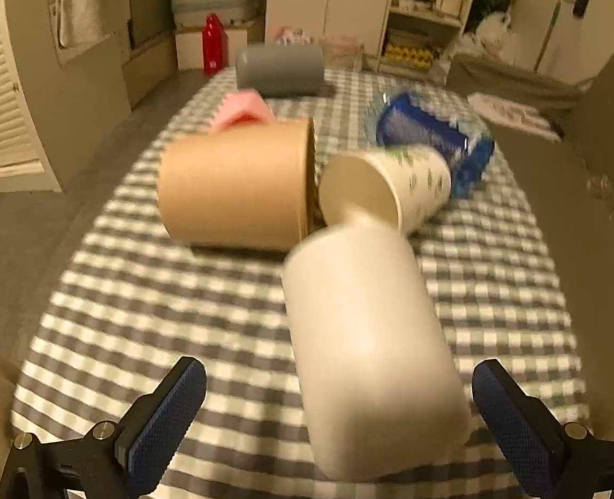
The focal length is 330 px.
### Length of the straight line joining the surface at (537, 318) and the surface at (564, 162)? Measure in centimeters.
88.7

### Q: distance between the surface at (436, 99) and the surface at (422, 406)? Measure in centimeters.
44.6

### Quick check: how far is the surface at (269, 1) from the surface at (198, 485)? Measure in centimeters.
208.2

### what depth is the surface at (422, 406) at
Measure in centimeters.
10.1

